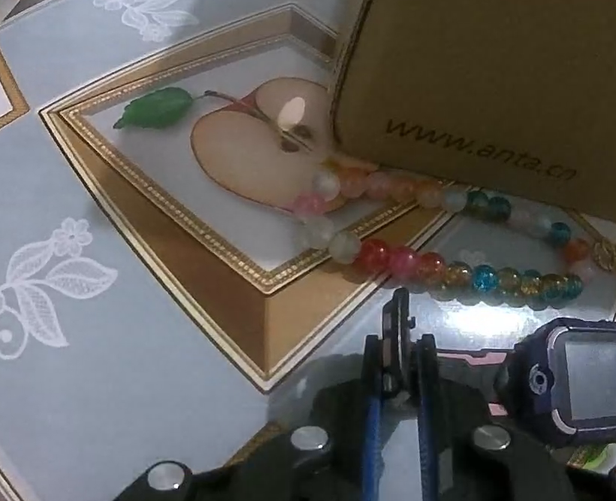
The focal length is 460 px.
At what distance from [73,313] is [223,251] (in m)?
0.05

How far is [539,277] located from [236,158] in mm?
115

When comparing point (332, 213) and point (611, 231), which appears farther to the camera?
point (611, 231)

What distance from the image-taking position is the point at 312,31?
0.20 m

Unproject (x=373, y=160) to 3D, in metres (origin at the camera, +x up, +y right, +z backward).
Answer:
(0.033, 0.023, -0.164)

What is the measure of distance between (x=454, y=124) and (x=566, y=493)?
11.7cm

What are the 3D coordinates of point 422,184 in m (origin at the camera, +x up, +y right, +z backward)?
(0.023, 0.040, -0.157)

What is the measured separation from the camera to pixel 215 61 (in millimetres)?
181

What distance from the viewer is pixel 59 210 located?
136mm

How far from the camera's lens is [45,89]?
0.519ft

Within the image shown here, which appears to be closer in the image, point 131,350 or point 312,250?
point 131,350

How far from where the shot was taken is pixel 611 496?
0.06 m

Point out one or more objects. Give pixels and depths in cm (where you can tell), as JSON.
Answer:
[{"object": "table", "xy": [20, 179], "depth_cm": 13.8}, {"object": "watch", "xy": [585, 387]}, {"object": "cardboard box", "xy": [547, 59], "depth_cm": 11.2}]

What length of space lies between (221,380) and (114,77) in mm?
126

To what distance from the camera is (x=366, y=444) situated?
0.263ft

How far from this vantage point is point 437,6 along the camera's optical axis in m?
0.11

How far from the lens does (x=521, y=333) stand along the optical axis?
0.14 metres

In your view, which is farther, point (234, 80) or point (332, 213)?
point (234, 80)
